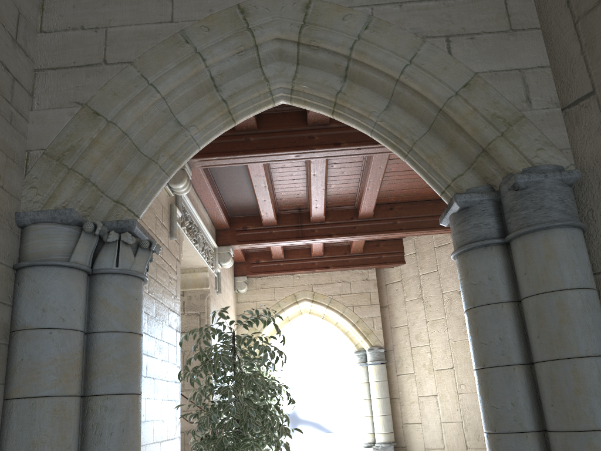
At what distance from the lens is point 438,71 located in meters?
2.12

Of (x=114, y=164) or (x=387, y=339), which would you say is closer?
(x=114, y=164)

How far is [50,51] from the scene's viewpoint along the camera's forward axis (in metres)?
2.20

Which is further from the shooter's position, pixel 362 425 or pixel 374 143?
pixel 362 425

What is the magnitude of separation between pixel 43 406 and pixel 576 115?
2251mm

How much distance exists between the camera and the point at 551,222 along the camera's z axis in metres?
1.87

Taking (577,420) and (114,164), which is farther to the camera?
(114,164)

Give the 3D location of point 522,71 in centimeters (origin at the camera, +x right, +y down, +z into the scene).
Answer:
(90, -72, 210)

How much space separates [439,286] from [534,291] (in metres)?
5.52

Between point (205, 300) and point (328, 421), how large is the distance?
4.37m

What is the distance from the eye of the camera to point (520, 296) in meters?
1.95

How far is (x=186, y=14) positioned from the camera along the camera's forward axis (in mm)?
2236

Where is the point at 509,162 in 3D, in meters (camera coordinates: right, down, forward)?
(0.80, -0.33, 1.99)

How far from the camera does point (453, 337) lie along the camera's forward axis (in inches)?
275

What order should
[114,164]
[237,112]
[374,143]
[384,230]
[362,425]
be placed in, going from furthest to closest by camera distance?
[362,425], [384,230], [374,143], [237,112], [114,164]

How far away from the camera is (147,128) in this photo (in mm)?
2181

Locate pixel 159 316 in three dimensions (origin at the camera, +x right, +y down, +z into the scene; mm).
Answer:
(-1012, 477, 3729)

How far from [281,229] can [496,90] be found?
4427 millimetres

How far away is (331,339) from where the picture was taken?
9.43 meters

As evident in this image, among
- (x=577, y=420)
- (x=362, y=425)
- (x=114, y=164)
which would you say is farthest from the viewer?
(x=362, y=425)

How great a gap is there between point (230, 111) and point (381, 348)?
5783 mm

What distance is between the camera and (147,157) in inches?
87.4

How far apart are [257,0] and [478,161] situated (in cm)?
116
